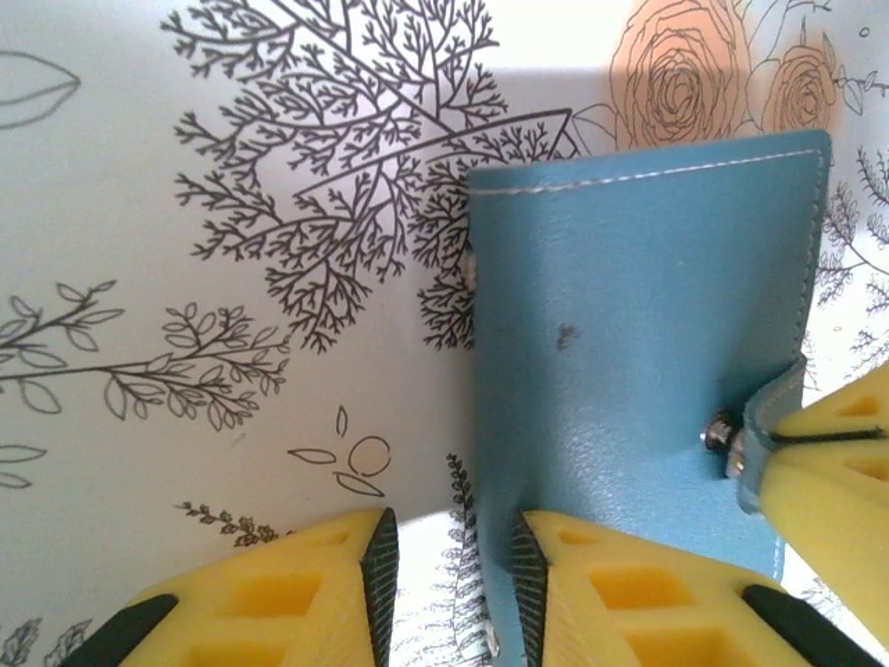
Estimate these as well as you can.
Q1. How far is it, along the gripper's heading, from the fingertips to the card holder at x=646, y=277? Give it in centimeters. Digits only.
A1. 0.8

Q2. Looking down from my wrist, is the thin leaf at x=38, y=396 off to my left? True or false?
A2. true

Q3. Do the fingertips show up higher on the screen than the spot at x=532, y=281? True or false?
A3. false

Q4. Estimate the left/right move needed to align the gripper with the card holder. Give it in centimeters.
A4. right: 2.8

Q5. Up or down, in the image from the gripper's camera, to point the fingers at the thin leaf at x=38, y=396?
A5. up

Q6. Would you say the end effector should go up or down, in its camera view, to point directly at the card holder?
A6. up

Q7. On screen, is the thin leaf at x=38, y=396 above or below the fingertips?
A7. above

